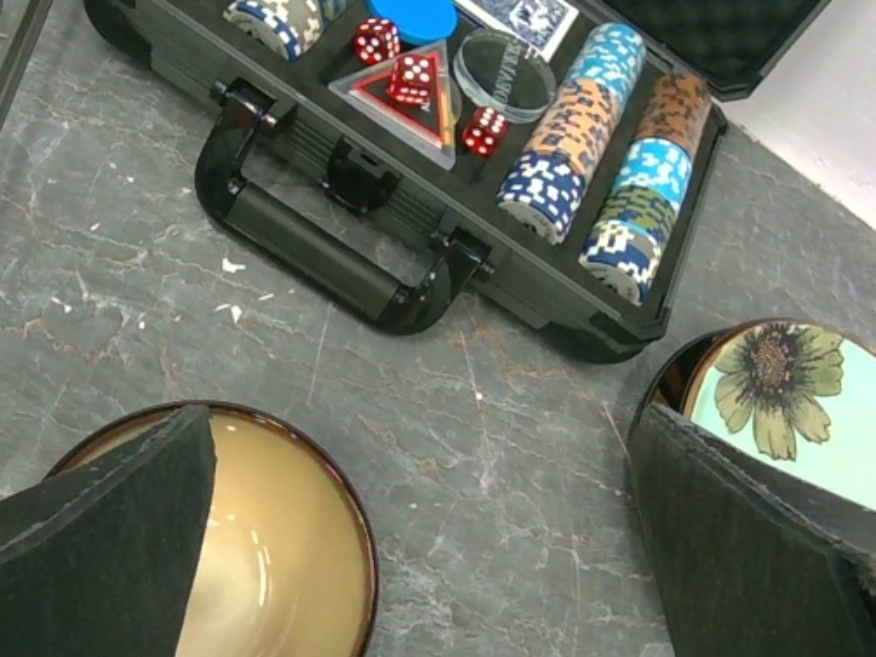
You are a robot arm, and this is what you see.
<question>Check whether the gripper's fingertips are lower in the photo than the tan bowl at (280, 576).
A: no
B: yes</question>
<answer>A</answer>
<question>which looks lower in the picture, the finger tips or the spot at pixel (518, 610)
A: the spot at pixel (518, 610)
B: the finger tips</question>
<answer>A</answer>
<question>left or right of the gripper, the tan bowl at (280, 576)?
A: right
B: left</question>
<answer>B</answer>
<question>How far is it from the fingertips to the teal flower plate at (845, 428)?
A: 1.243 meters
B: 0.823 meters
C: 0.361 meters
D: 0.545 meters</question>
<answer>C</answer>
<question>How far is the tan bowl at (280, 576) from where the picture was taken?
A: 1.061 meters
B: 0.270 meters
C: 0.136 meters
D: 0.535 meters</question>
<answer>B</answer>
